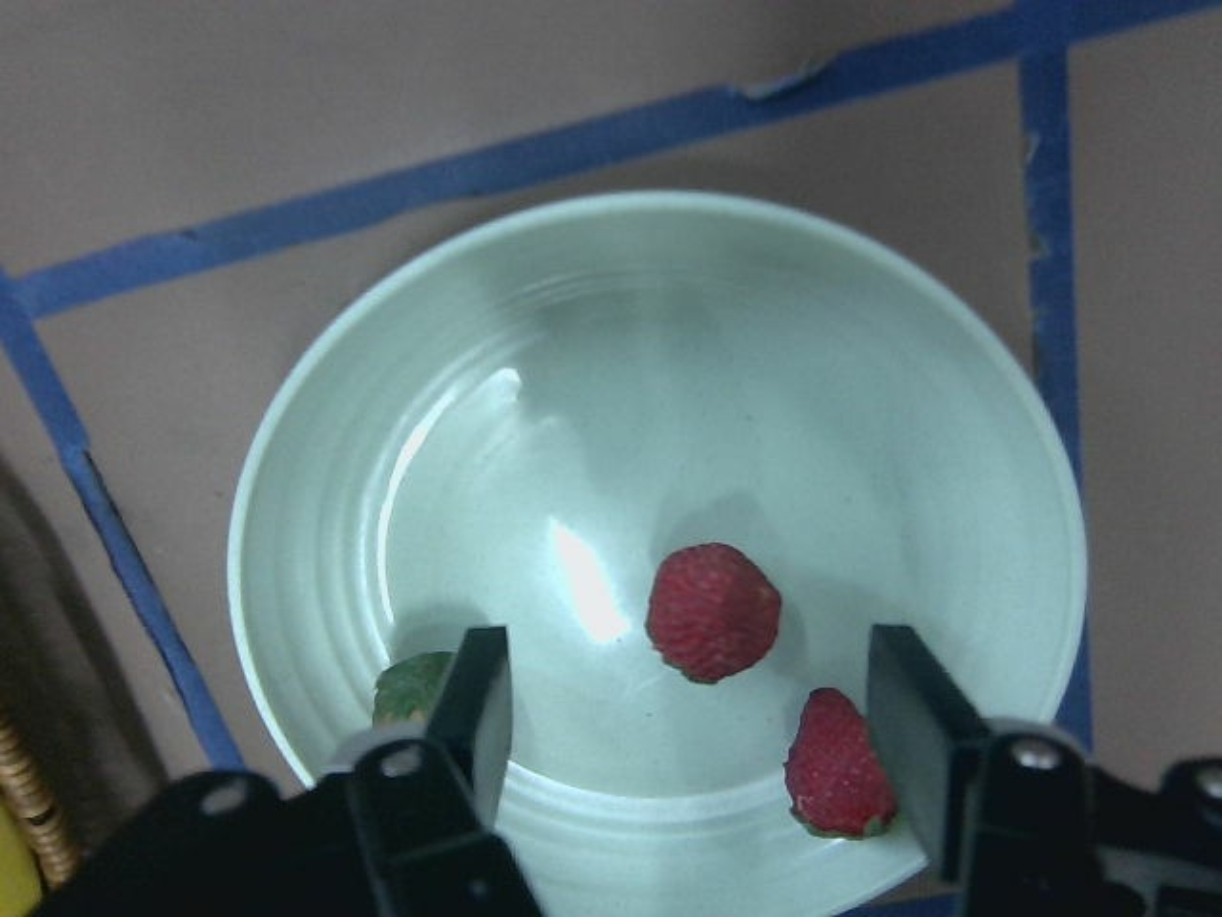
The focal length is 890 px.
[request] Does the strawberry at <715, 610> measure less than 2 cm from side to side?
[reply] no
